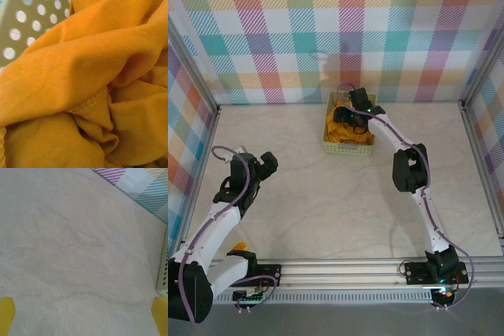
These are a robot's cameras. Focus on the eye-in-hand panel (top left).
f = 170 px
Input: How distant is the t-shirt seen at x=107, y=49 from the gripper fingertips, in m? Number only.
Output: 0.048
